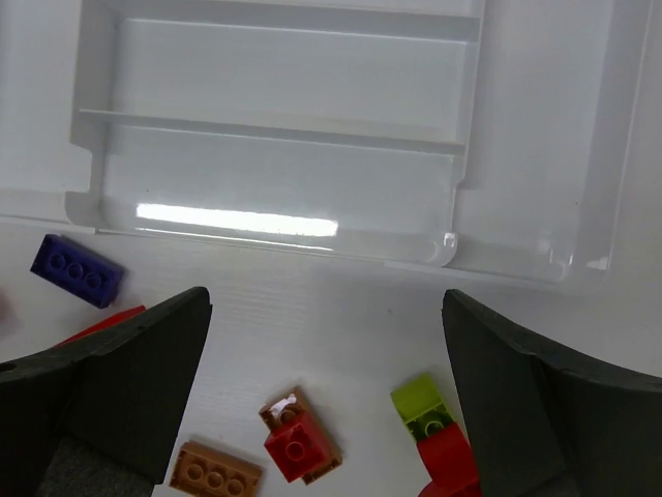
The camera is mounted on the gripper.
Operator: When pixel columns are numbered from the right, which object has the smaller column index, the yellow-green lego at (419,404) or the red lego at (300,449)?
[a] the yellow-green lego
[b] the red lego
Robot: a
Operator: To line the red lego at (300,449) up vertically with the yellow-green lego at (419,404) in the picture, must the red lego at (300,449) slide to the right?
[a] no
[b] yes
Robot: b
